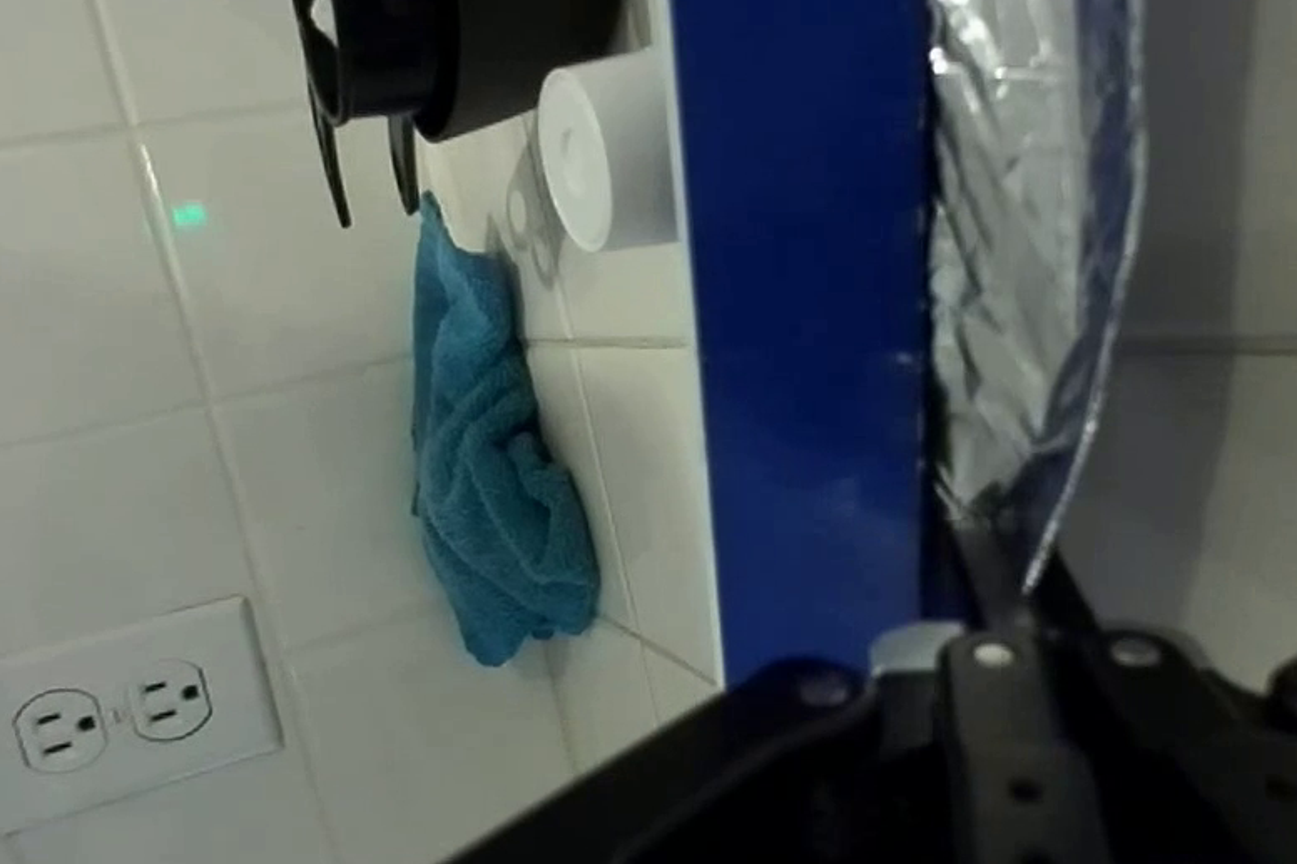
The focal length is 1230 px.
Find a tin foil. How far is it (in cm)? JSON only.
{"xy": [1017, 171], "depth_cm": 15.1}
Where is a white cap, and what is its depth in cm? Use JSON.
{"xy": [605, 157], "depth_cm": 24.2}
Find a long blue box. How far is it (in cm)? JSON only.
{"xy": [806, 258], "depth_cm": 15.8}
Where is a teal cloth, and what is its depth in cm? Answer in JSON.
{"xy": [492, 458], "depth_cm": 48.6}
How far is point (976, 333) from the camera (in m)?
0.159
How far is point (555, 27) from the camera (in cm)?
31.9
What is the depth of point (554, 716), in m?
0.608
